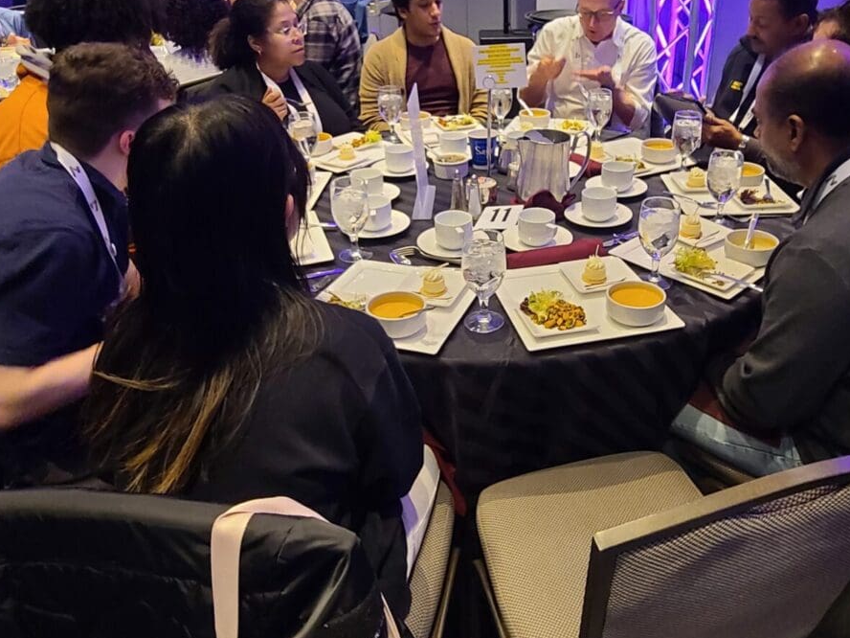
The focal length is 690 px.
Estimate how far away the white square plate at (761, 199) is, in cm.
214.6
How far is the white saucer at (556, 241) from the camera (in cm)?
194.6
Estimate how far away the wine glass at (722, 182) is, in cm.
205.5
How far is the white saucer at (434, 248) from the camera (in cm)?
186.1
